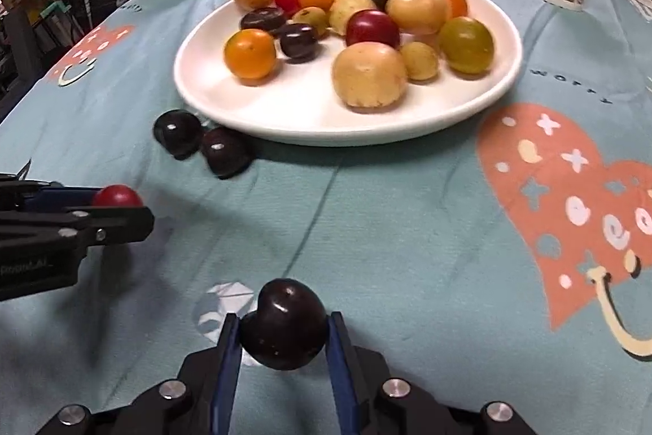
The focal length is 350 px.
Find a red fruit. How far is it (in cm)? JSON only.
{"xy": [370, 26], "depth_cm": 19.0}
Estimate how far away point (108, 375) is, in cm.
15.4
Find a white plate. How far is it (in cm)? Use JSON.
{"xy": [297, 107], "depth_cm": 20.8}
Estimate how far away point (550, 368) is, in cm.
11.0
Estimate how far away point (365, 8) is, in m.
0.209
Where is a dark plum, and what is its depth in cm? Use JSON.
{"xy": [285, 331], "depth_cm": 10.7}
